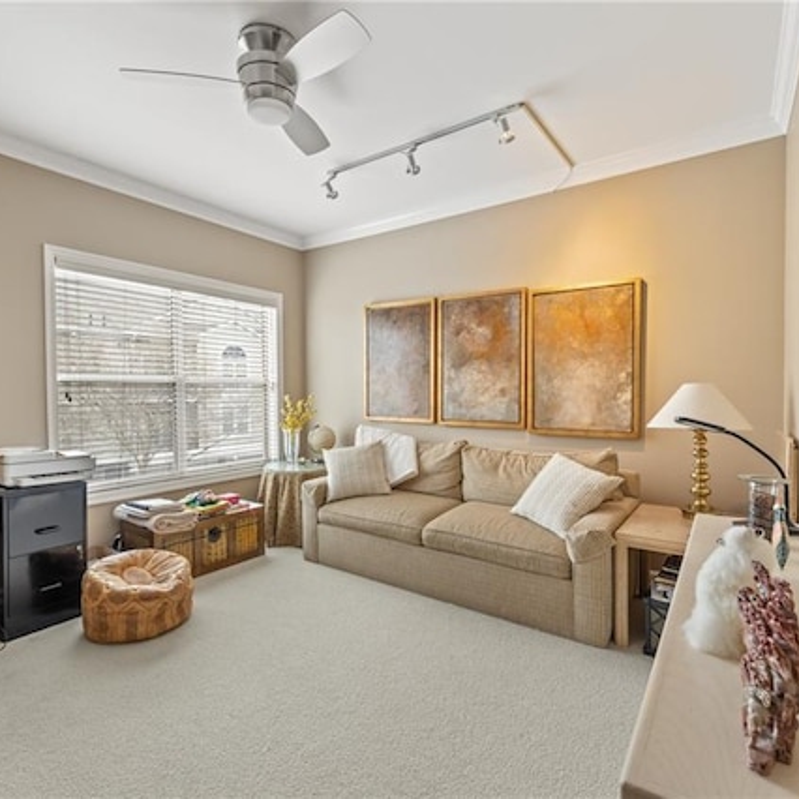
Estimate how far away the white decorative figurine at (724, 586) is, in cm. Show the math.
Opposite edges: (753, 528), (697, 651)
Physical size ~ 26.8 cm
Apparent size = sqrt((753 - 697)**2 + (651 - 528)**2) = 135 px
Focal length ~ 490 px
Distance = focal length * physical size / apparent size = 490 * 26.8 / 135 = 97.3 cm
